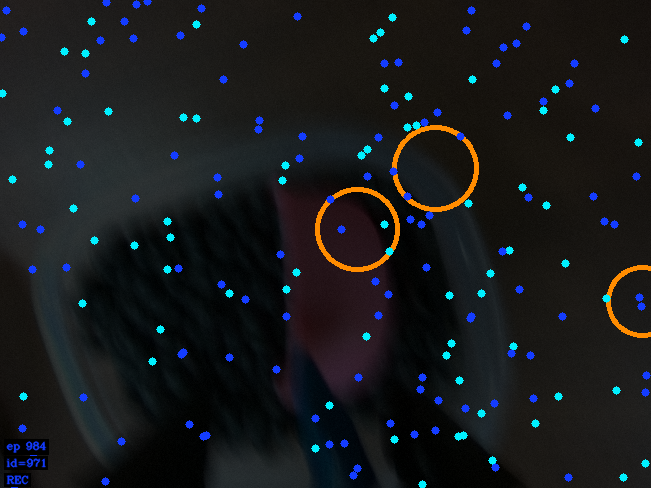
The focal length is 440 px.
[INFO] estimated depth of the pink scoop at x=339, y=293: 13.1 cm
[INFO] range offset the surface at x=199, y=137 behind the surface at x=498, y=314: 8.7 cm
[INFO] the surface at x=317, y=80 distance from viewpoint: 19.0 cm
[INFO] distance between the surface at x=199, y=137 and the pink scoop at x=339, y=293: 12.2 cm
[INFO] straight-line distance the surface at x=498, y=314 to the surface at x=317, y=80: 12.3 cm
